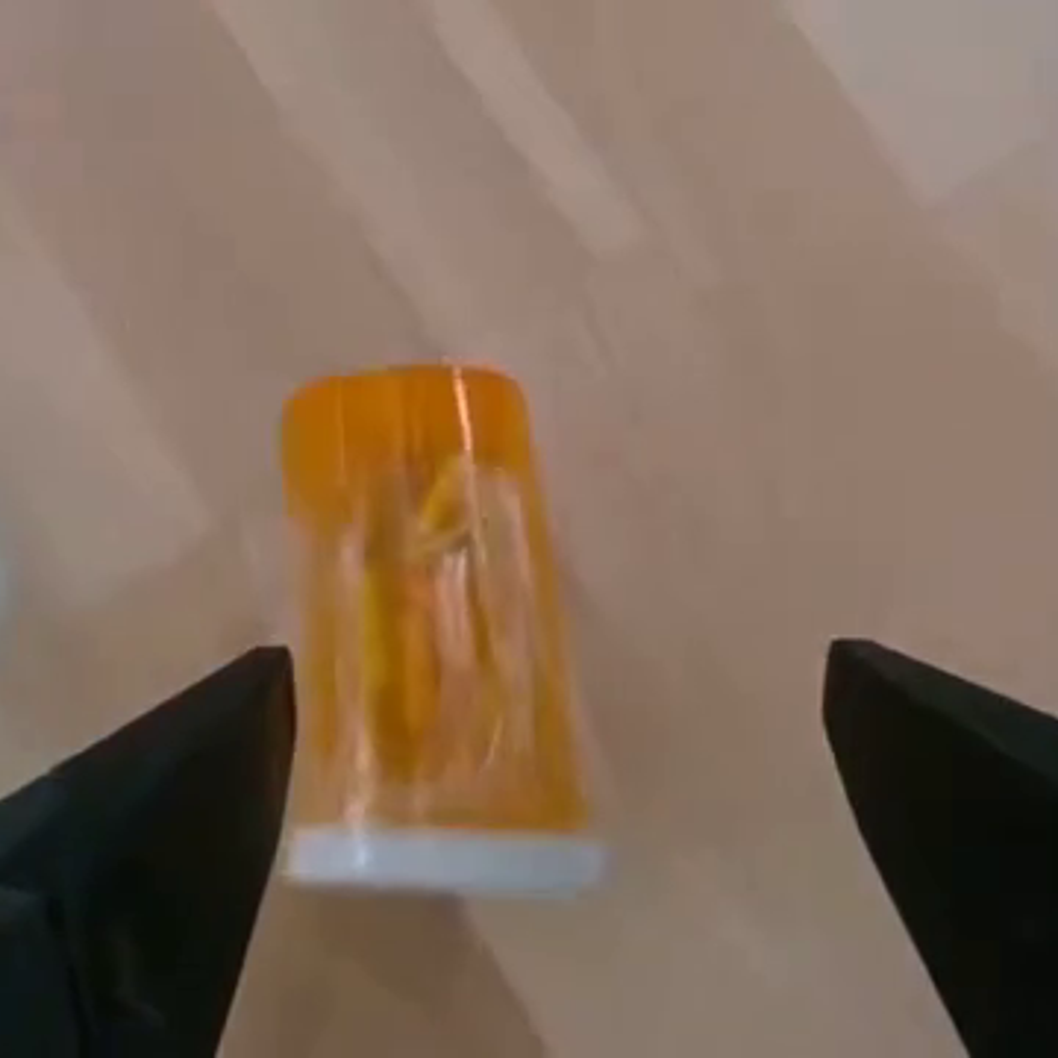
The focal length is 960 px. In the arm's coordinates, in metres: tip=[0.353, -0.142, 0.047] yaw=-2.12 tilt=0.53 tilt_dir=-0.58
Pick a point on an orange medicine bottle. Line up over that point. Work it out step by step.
Orange medicine bottle: pixel (421, 624)
Where the gripper would land: (556, 696)
Offset right in the image ≈ -0.018 m
Offset up in the image ≈ 0.009 m
Image right, in the arm's axes = (cos(yaw), sin(yaw)) = (cos(-2.12), sin(-2.12)) = (-0.522, -0.853)
Image up, in the arm's axes = (-sin(yaw), cos(yaw)) = (0.853, -0.522)
Move = offset right × image right + offset up × image up = -0.018 × (-0.522, -0.853) + 0.009 × (0.853, -0.522) = (0.017, 0.011) m
Target = tip + move = (0.353, -0.142) + (0.017, 0.011) = (0.370, -0.131) m
Length of the move = √(0.017² + 0.011²) = 0.02025 m
Lined up before the move (within 0.02 m)? 0.02025 ≥ 0.02, so no
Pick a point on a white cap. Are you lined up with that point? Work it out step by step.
White cap: pixel (436, 862)
Where the gripper would land: (556, 696)
Offset right in the image ≈ -0.017 m
Offset up in the image ≈ -0.021 m
Image right, in the arm's axes = (cos(yaw), sin(yaw)) = (cos(-2.12), sin(-2.12)) = (-0.522, -0.853)
Image up, in the arm's axes = (-sin(yaw), cos(yaw)) = (0.853, -0.522)
Move = offset right × image right + offset up × image up = -0.017 × (-0.522, -0.853) + (-0.021) × (0.853, -0.522) = (-0.009, 0.025) m
Target = tip + move = (0.353, -0.142) + (-0.009, 0.025) = (0.344, -0.117) m
Length of the move = √((-0.009)² + 0.025²) = 0.027 m
Lined up (within 0.02 m)? 0.027 ≥ 0.02, so no
